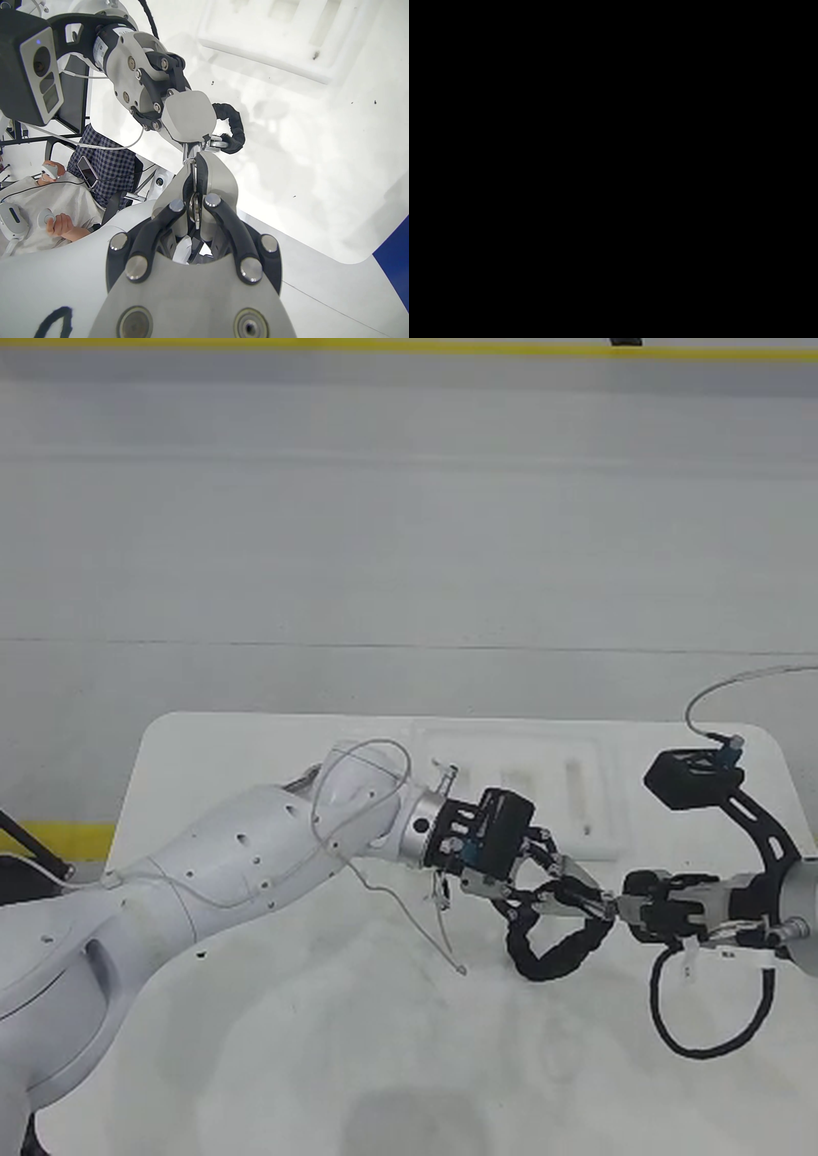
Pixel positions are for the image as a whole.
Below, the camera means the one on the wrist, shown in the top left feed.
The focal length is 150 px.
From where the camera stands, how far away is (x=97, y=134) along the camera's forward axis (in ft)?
2.344

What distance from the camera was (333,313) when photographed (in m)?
1.007

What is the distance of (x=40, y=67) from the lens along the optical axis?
87mm

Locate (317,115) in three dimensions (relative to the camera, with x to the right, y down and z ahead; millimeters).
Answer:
(255, -102, 323)

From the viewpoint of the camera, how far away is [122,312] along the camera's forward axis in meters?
0.045

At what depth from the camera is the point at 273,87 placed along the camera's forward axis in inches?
13.49

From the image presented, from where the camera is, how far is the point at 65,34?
123 mm

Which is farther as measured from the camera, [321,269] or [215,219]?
[321,269]

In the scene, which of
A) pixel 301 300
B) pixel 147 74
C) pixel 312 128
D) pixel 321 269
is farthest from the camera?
pixel 301 300

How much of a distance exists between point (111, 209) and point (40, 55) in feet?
2.356

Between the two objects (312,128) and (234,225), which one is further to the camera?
(312,128)

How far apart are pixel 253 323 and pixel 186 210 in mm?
53

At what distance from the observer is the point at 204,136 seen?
138mm

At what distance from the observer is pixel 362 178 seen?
1.023ft

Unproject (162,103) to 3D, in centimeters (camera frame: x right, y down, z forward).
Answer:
(-3.3, -5.1, 13.2)

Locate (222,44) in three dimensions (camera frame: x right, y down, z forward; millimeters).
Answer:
(48, -261, 329)

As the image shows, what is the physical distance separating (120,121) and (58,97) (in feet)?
1.553

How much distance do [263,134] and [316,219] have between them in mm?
250

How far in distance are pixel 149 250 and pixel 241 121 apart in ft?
1.235

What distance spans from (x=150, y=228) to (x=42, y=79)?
0.391 feet

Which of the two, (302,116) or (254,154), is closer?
(302,116)

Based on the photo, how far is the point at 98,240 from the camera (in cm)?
31.3

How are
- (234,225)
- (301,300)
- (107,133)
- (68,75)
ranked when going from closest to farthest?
1. (234,225)
2. (107,133)
3. (68,75)
4. (301,300)
